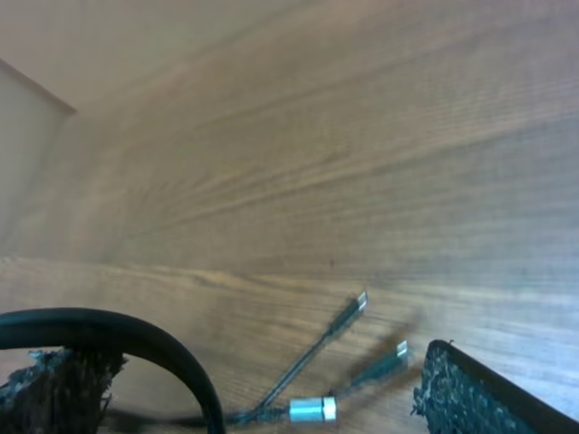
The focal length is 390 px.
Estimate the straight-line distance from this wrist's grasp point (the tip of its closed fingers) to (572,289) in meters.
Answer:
0.205

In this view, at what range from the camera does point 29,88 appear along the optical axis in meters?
0.905

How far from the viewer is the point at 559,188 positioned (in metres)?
0.246

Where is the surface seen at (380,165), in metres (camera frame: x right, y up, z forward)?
(0.076, 0.043, 0.332)

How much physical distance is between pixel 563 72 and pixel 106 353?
1.060 feet

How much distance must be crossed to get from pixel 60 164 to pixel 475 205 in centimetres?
86.1

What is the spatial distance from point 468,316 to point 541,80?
175 mm

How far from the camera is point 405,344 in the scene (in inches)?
10.27

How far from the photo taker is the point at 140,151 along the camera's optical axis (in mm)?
622

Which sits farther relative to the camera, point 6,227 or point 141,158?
point 6,227

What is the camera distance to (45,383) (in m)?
0.067

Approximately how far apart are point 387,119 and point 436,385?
0.291 metres

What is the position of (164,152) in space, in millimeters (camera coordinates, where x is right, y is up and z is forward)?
(-185, 96, 571)

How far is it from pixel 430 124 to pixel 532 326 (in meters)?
0.167

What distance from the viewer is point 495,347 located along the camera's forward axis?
0.231 m

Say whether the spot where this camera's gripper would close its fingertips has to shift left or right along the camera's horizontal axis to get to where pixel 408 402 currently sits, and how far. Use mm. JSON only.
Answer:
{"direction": "right", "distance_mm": 78}

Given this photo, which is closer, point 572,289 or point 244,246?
point 572,289

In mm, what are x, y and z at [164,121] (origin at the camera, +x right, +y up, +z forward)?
(-200, 154, 616)

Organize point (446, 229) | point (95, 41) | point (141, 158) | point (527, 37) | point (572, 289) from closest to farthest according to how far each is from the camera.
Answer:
point (572, 289) < point (446, 229) < point (527, 37) < point (141, 158) < point (95, 41)

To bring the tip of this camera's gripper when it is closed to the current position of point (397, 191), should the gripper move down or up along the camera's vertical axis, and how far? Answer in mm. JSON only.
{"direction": "up", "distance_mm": 55}

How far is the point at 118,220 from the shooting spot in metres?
0.568

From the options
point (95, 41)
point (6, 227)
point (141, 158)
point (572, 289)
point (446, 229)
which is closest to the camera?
point (572, 289)

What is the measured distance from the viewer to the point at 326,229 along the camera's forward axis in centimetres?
33.7

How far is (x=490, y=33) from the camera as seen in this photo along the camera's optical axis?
12.73 inches

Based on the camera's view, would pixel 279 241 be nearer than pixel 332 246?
No

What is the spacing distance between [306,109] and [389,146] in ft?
0.394

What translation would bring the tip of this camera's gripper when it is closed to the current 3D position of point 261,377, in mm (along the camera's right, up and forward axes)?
(-18, -95, 219)
